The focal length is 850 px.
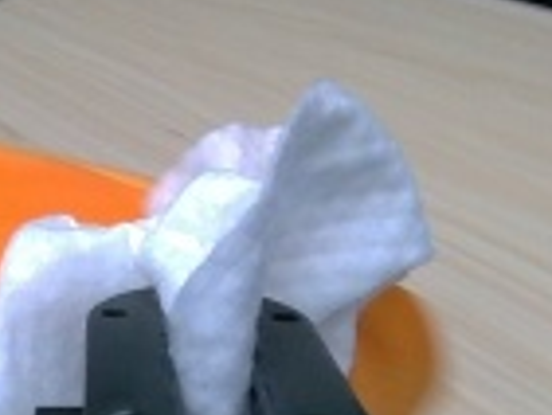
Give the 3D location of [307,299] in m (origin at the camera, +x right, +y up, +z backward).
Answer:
(0.004, -0.013, -0.118)

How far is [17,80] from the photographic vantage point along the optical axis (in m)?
0.469

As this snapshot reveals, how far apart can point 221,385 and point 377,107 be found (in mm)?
371

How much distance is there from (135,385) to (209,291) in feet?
0.054

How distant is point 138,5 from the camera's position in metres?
0.563

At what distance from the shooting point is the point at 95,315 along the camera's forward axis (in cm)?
8.9

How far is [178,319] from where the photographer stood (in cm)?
8.9

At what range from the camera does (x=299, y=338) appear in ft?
0.308

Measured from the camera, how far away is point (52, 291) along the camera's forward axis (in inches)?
3.61

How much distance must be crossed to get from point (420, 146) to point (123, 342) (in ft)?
1.128

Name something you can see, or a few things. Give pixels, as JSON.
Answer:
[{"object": "wipe", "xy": [256, 221]}]

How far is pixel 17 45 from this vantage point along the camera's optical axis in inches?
20.10

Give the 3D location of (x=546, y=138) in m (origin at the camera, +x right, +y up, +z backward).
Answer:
(0.120, 0.030, -0.425)

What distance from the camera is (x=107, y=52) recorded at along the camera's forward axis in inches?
19.83

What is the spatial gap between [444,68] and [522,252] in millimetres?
167
